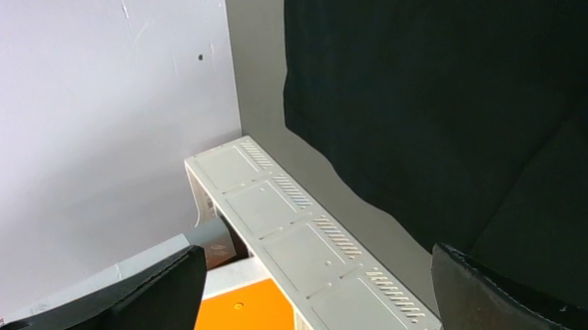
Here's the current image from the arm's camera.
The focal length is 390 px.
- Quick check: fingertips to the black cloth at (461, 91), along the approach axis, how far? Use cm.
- Something like 10 cm.
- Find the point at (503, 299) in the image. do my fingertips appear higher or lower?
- In the image, the fingertips appear higher than the point at (503, 299).
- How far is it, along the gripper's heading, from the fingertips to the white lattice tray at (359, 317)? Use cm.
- Roughly 5 cm.
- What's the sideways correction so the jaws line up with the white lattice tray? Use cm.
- 4 cm right to line up with the white lattice tray.
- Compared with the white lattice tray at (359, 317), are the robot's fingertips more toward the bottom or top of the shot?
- The robot's fingertips are nearer the top of the shot than the white lattice tray at (359, 317).
